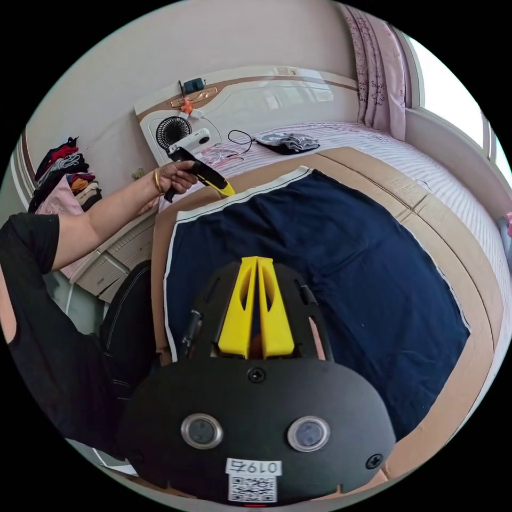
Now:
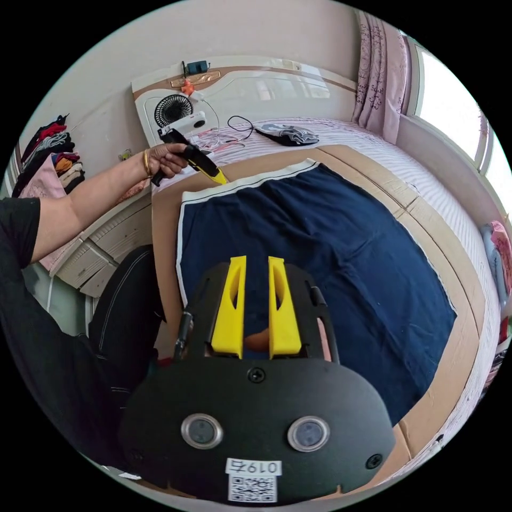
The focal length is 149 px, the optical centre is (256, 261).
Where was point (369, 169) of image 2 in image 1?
[372, 169]
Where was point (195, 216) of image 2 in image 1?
[184, 234]
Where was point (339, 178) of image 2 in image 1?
[334, 184]
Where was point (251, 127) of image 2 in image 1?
[251, 140]
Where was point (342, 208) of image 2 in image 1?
[331, 216]
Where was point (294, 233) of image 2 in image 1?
[269, 248]
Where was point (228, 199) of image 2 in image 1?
[213, 217]
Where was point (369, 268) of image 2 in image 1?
[356, 284]
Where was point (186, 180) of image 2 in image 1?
[185, 198]
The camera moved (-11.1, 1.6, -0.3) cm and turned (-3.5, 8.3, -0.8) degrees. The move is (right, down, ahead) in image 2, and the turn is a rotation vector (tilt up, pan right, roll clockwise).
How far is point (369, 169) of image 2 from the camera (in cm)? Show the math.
In image 1: (372, 169)
Lens distortion: too large to triangulate
Depth ~ 59.4 cm
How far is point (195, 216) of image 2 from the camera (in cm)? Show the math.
In image 1: (184, 234)
Lens distortion: too large to triangulate
Depth ~ 40.6 cm
